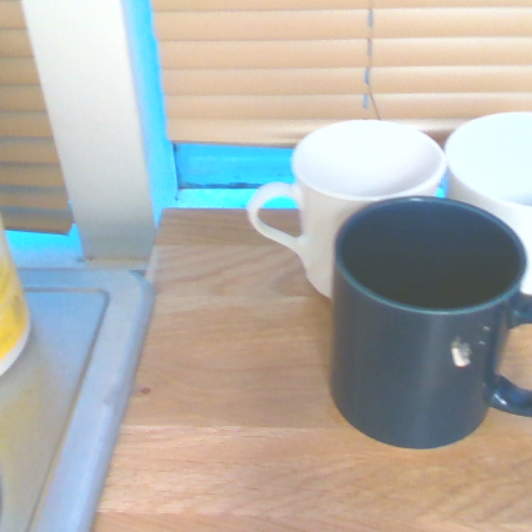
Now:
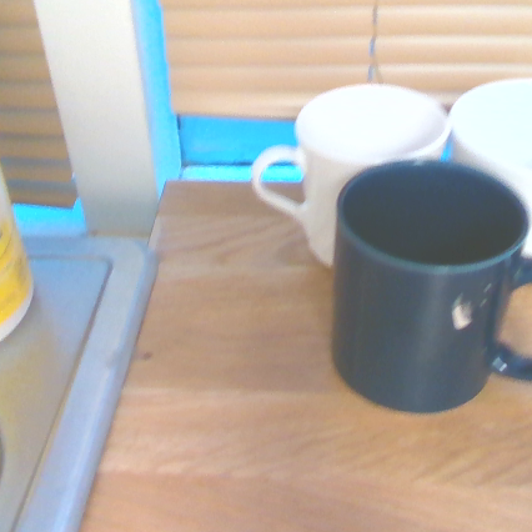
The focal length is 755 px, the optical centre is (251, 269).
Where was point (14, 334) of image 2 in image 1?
[12, 370]
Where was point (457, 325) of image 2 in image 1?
[456, 365]
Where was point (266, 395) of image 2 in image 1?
[266, 431]
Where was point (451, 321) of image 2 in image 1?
[450, 361]
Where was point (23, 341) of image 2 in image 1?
[21, 378]
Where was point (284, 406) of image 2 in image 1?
[283, 442]
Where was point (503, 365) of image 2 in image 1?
[503, 401]
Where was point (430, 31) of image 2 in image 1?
[424, 59]
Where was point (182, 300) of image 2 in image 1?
[180, 333]
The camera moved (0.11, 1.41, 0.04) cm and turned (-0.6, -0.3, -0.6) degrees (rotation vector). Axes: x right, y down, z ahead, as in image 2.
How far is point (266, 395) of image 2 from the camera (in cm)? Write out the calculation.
Match in image 1: (266, 431)
Lens distortion: small
Corrected for the turn = (266, 431) rotated by (0.6, 0.3, 0.6) degrees = (268, 423)
Disparity in y = 423 - 395 = 28 px
Pixels from centre = 423 - 269 = 154 px
Depth = (focal length * move down - pixels from centre * move ahead) / disparity = (755 * 1.41 - 154 * 0.04) / 28 = (1064.55 - 6.16) / 28 = 1058.39 / 28 = 37.8 cm
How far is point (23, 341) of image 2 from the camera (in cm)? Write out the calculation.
Match in image 1: (21, 378)
Lens distortion: small
Corrected for the turn = (21, 378) rotated by (0.6, 0.3, 0.6) degrees = (25, 367)
Disparity in y = 367 - 341 = 26 px
Pixels from centre = 367 - 269 = 98 px
Depth = (focal length * move down - pixels from centre * move ahead) / disparity = (755 * 1.41 - 98 * 0.04) / 26 = (1064.55 - 3.92) / 26 = 1060.63 / 26 = 40.8 cm
